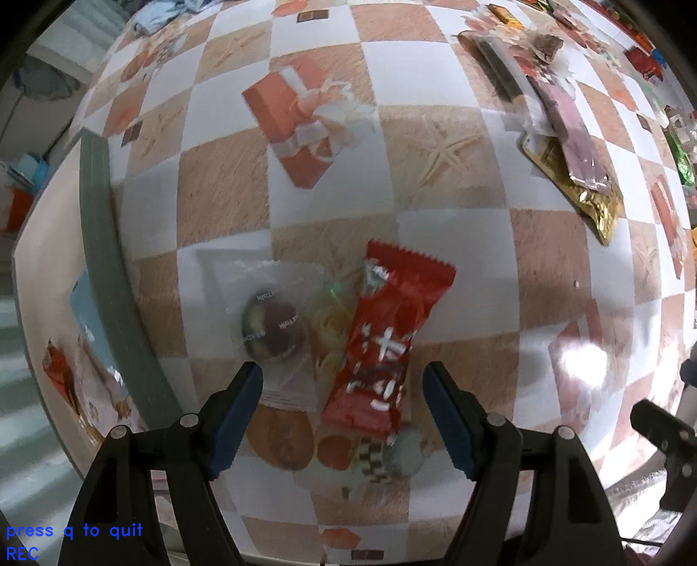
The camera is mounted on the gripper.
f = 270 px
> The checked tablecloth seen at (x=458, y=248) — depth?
133 millimeters.
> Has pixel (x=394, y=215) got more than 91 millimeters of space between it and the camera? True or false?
True.
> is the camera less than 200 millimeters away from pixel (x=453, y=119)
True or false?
True.
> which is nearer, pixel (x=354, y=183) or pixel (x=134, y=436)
Pixel (x=134, y=436).
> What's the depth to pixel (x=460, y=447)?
72 millimeters.
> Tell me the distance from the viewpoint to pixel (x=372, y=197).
137 millimeters.
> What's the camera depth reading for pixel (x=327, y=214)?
141 millimeters.
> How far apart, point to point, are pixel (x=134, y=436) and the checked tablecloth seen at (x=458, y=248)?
168 millimeters.
